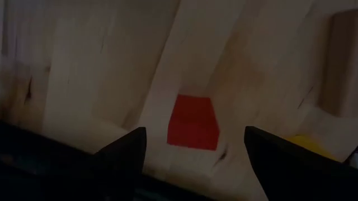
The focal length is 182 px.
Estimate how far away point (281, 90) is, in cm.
15.8
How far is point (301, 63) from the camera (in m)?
0.150
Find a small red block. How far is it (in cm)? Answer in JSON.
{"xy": [193, 121], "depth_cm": 11.7}
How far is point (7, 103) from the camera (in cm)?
18.3
